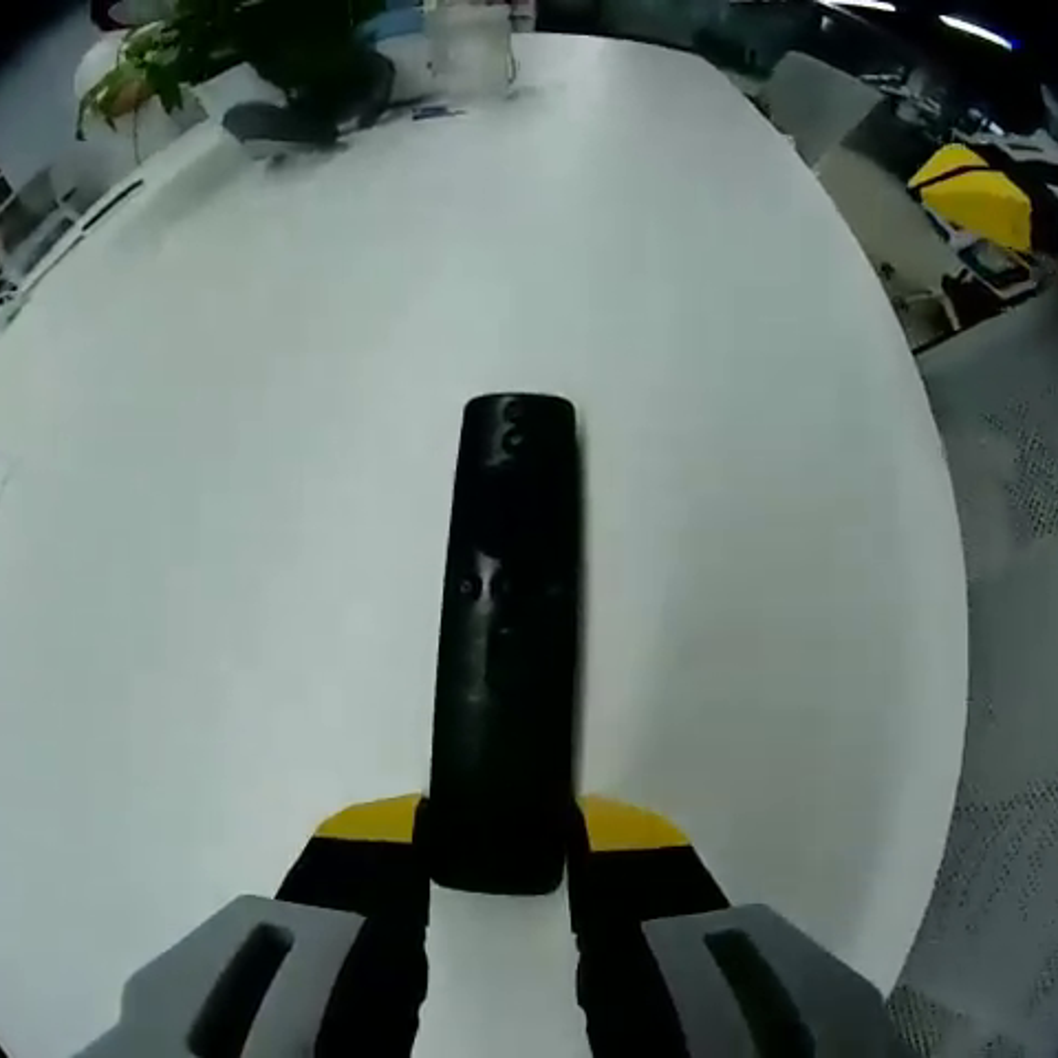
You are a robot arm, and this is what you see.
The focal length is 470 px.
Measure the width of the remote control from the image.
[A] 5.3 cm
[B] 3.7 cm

[B] 3.7 cm

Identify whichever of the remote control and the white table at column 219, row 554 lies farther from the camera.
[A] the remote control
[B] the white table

[B] the white table

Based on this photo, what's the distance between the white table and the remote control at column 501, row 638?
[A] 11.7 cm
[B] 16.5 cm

[A] 11.7 cm

